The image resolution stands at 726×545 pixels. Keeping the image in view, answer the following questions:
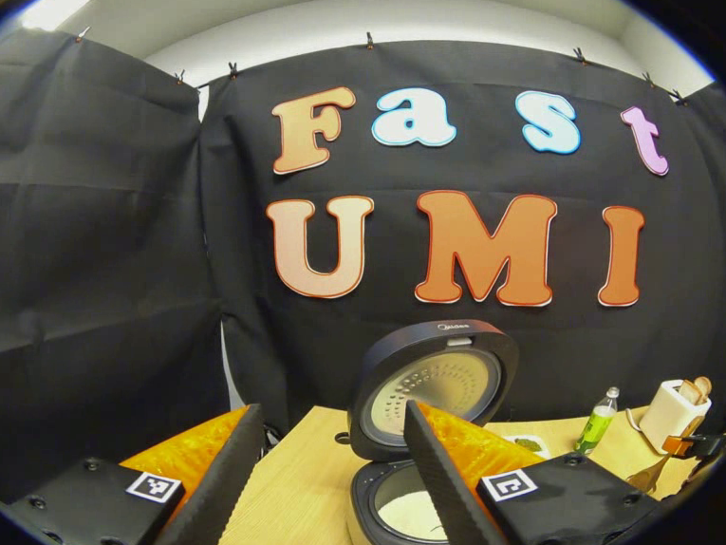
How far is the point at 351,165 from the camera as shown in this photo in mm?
795

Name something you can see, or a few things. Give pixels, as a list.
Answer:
- wooden table (290, 521)

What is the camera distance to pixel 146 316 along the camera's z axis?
65.4 cm

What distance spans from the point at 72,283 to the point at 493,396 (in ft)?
2.788

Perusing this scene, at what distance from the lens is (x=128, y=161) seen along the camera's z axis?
1.998 ft

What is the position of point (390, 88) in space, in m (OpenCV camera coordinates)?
(0.101, -0.627, 0.759)

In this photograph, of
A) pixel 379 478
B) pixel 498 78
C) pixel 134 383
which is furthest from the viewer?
pixel 498 78

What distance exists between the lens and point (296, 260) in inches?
34.17

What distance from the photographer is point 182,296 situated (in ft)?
2.643

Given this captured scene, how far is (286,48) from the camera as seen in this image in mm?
844

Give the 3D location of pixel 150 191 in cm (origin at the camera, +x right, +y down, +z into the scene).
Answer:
(-61.4, -27.8, 70.0)

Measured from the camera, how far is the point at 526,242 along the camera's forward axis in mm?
682

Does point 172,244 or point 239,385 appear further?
point 239,385

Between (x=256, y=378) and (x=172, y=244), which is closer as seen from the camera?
(x=172, y=244)

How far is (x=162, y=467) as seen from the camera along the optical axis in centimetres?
6.9

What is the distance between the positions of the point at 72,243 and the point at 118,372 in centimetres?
37.4

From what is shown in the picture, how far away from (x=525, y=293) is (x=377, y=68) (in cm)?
87.2

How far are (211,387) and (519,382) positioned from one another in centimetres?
97.4
